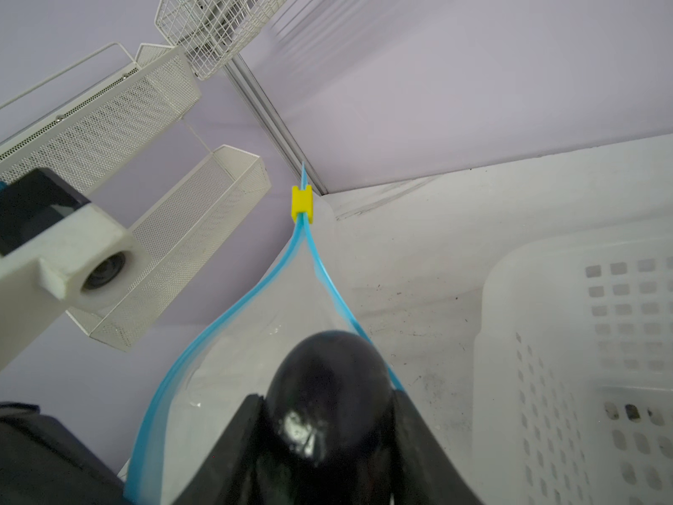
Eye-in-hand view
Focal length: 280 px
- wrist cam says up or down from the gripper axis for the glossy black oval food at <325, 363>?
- up
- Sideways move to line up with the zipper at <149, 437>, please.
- left: 6.3 cm
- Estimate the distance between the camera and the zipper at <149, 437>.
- 10.4 cm
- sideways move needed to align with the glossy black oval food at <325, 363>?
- right: 0.2 cm
